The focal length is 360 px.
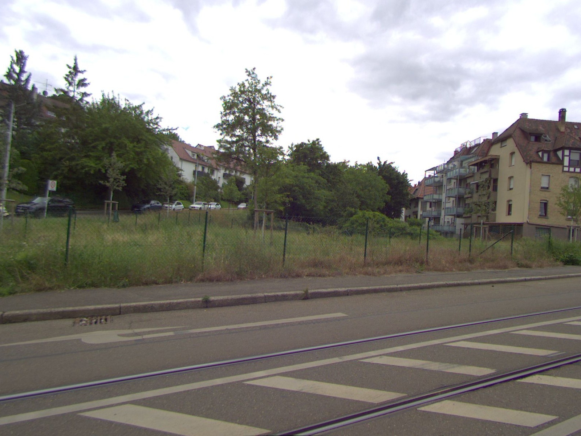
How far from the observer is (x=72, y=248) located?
24.2 feet

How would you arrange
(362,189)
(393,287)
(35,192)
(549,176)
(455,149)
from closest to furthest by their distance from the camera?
(393,287)
(35,192)
(549,176)
(362,189)
(455,149)

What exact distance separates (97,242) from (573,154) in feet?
175

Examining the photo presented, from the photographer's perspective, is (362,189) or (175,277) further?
(362,189)

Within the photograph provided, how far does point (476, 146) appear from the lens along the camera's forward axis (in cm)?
5766

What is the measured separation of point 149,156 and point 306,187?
24.9 m

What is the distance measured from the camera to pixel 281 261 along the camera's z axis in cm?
934

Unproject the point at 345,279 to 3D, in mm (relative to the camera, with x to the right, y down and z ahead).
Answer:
(1312, 1432, 8573)

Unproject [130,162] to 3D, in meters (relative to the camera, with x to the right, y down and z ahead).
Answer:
(-15.58, -5.22, 34.85)

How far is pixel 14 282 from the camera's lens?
672 centimetres

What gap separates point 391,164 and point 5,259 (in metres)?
72.5

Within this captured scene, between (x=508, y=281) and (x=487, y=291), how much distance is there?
242 centimetres

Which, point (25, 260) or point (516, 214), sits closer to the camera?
point (25, 260)

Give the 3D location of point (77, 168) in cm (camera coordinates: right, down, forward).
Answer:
(-2057, -463, 3440)

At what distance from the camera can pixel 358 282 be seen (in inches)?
329

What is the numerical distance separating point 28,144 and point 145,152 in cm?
1592

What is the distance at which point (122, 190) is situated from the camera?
42.7 meters

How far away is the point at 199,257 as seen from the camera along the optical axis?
8.51 m

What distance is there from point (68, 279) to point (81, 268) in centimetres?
35

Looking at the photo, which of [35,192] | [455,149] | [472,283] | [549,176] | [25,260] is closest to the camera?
[25,260]

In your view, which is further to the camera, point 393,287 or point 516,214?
point 516,214

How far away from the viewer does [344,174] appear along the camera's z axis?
60976 mm

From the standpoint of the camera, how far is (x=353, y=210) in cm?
4689
